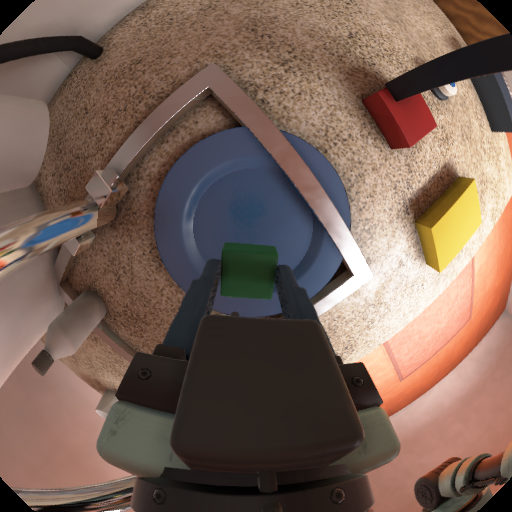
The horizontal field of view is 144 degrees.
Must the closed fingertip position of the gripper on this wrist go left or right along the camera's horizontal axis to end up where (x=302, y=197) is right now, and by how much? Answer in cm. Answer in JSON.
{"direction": "right", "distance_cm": 6.7}

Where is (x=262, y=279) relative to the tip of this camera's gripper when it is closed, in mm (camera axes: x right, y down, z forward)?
(12, 7, 1)

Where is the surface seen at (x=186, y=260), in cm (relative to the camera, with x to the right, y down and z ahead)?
(-10.0, 0.6, 28.3)

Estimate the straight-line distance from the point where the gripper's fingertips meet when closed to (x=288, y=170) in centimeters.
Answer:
14.5

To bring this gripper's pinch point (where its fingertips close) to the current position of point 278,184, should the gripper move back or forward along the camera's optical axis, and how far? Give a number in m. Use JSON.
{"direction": "forward", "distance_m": 0.090}

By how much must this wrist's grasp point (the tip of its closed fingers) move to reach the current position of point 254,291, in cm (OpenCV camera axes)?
(0.5, 1.8, 0.5)

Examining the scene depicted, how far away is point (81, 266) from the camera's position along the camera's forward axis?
295mm

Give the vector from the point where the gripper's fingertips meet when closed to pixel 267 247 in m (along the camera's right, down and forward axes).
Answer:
(0.016, -0.020, 0.006)

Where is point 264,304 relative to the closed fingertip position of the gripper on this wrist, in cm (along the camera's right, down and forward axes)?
(1.9, 6.4, 14.5)

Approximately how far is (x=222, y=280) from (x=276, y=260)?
4.8 centimetres

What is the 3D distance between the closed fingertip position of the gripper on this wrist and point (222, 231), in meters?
0.127

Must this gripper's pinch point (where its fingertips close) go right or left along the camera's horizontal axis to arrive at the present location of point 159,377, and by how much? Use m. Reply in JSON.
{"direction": "left", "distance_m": 0.022}

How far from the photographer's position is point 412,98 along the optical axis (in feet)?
0.549

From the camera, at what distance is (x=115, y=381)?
436 millimetres

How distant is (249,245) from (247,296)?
4.4 centimetres

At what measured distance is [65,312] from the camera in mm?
236

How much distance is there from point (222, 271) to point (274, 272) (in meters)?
0.043

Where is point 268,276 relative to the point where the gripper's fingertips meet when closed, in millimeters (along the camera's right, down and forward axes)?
(16, 5, 0)

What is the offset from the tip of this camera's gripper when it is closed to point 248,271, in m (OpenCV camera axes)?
(0.000, 0.000, -0.002)

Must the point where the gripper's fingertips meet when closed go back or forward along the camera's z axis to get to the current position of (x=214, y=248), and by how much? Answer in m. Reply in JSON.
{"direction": "forward", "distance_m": 0.120}
